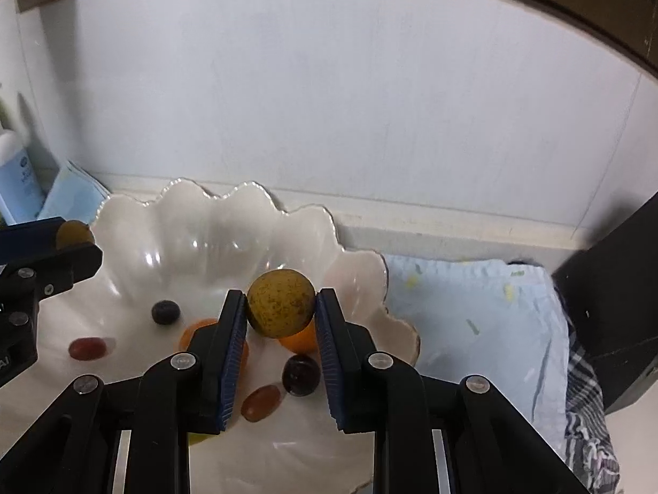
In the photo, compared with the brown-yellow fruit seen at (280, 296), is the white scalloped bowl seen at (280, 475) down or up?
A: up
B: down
B: down

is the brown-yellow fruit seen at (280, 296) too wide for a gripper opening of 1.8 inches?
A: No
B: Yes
A: No

